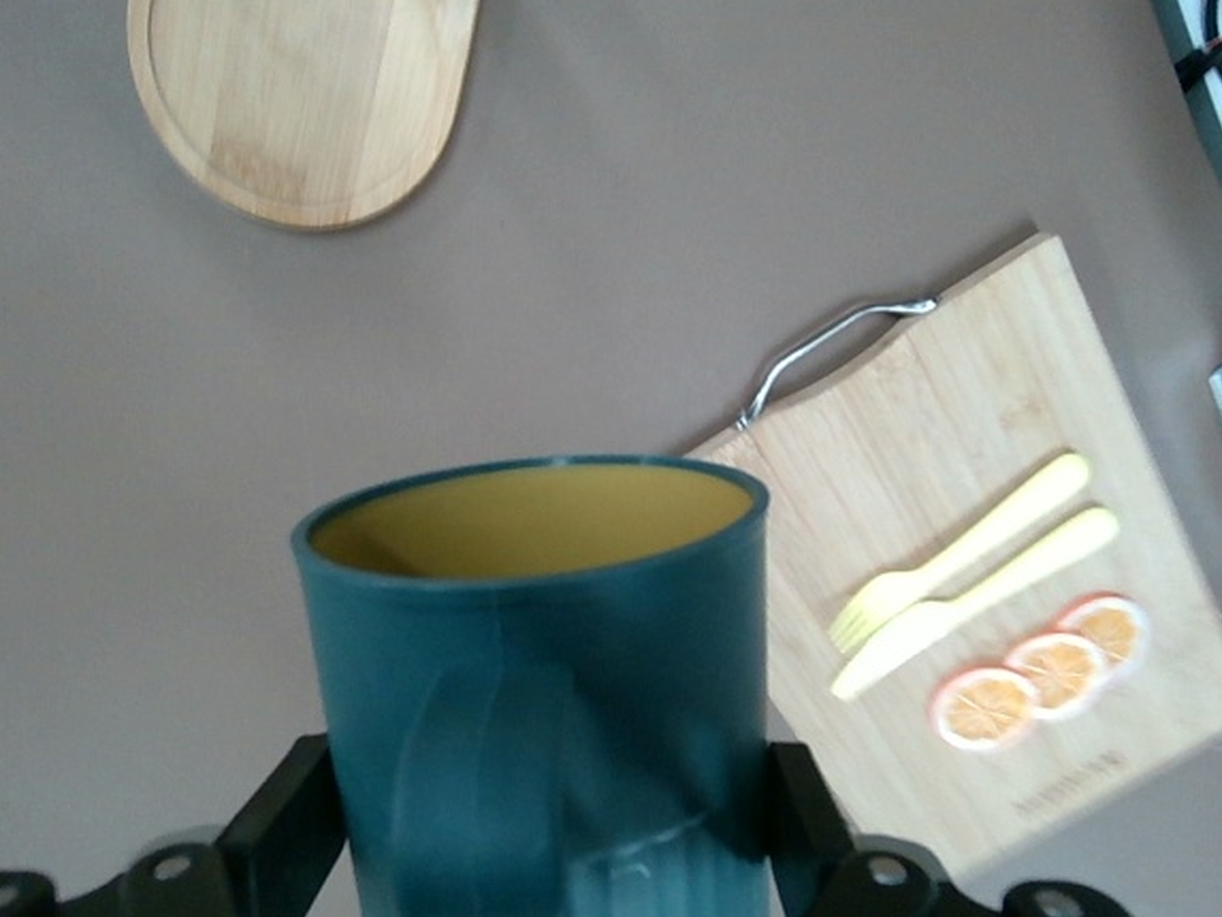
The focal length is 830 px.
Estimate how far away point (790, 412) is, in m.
0.41
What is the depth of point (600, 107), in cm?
37.2
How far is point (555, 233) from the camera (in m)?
0.39
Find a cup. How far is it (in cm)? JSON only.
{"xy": [540, 625], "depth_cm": 11.2}
